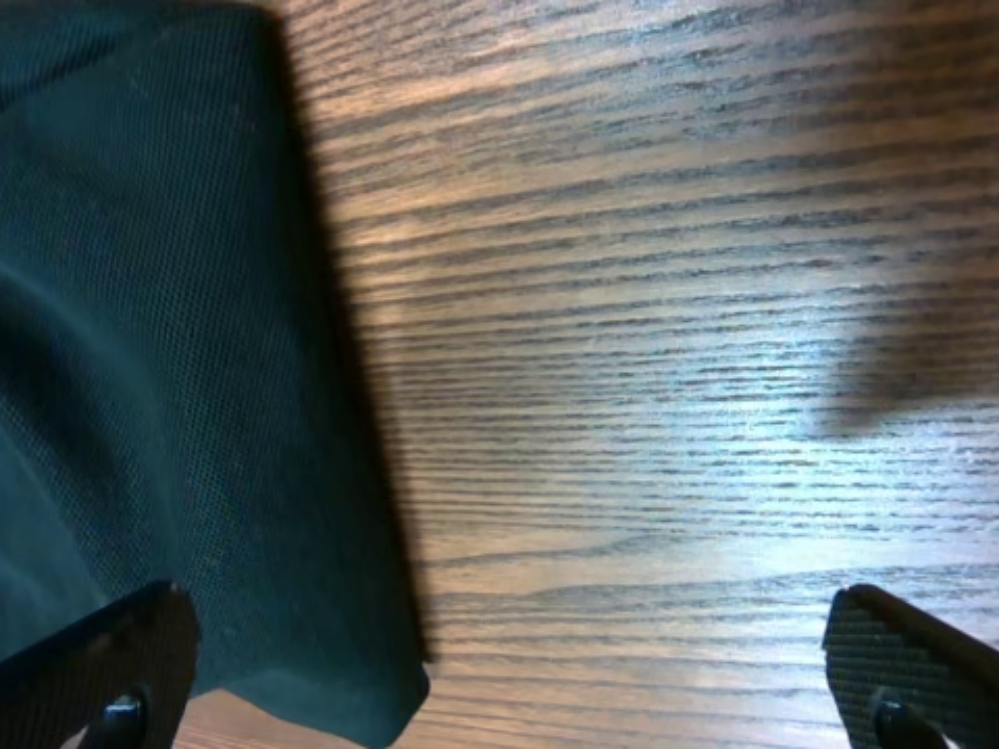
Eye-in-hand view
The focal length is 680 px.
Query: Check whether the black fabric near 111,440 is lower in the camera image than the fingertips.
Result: no
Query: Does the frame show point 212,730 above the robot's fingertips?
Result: no
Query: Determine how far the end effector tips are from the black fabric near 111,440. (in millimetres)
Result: 119 millimetres
